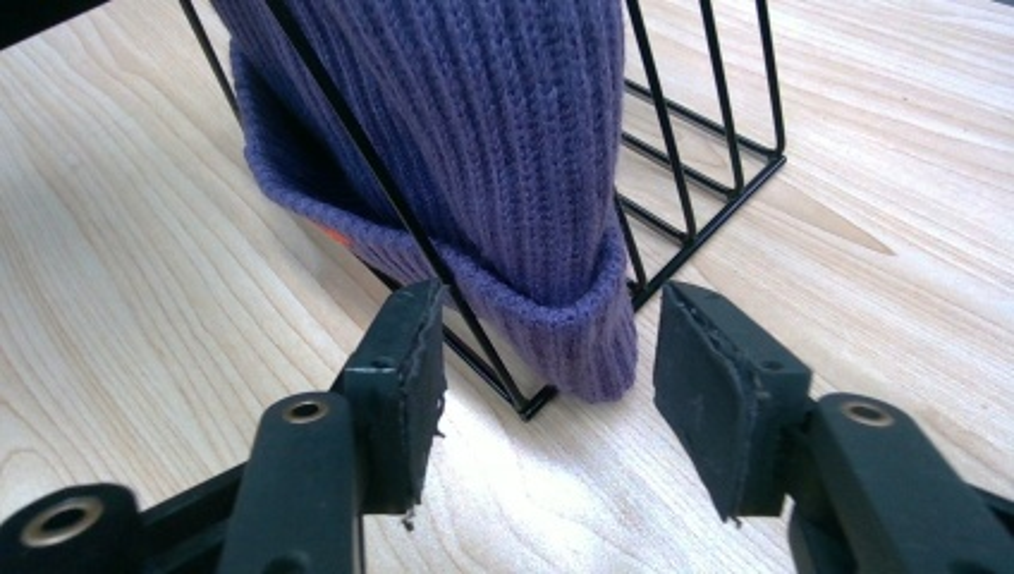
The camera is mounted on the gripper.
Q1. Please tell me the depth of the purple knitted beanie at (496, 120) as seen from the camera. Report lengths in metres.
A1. The camera sees the purple knitted beanie at (496, 120) at a depth of 0.10 m.

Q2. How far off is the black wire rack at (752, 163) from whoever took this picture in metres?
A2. The camera depth at the black wire rack at (752, 163) is 0.23 m.

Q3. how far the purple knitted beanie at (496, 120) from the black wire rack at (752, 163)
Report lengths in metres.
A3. A straight line from the purple knitted beanie at (496, 120) to the black wire rack at (752, 163) would be 0.17 m long.

